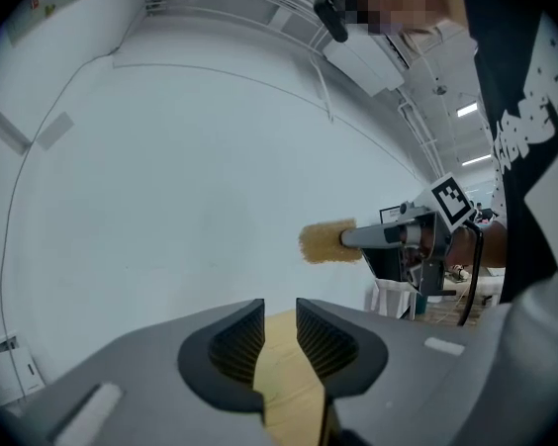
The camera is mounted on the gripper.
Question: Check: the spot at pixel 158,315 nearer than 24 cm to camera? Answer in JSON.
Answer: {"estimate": false}

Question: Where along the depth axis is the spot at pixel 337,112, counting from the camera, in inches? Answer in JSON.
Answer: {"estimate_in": 46.4}

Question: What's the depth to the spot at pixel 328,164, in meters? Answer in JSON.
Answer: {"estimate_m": 0.944}

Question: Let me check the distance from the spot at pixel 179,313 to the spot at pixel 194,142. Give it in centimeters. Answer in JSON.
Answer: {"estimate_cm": 71.5}

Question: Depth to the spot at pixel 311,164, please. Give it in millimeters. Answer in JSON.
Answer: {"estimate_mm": 865}

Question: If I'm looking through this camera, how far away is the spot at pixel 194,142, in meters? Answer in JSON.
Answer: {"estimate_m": 0.569}

